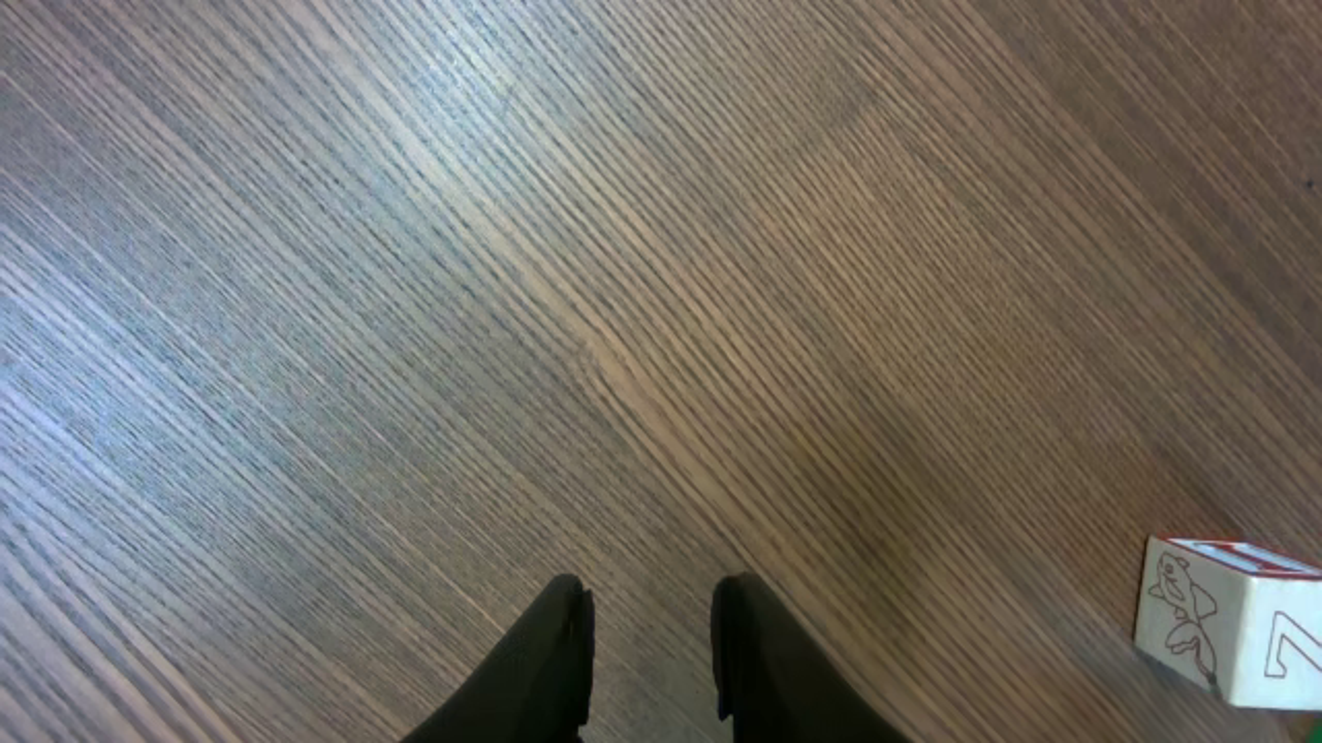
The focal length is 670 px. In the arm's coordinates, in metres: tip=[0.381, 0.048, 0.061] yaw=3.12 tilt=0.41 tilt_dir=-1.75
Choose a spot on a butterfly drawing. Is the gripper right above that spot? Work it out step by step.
Butterfly drawing: pixel (1184, 603)
Going straight down, the gripper lands at: (639, 494)
Error right in the image ≈ 0.133 m
Error up in the image ≈ -0.025 m
Image right, in the arm's axes = (cos(yaw), sin(yaw)) = (cos(3.12), sin(3.12)) = (-1.000, 0.022)
Image up, in the arm's axes = (-sin(yaw), cos(yaw)) = (-0.022, -1.000)
Move = error right * image right + error up * image up = 0.133 * (-1.000, 0.022) + (-0.025) * (-0.022, -1.000) = (-0.132, 0.028) m
Target = tip + move = (0.381, 0.048) + (-0.132, 0.028) = (0.249, 0.076) m
Distance to move = sqrt((-0.132)^2 + 0.028^2) = 0.135 m
Lined up (within 0.02 m)? 0.135 >= 0.02, so no
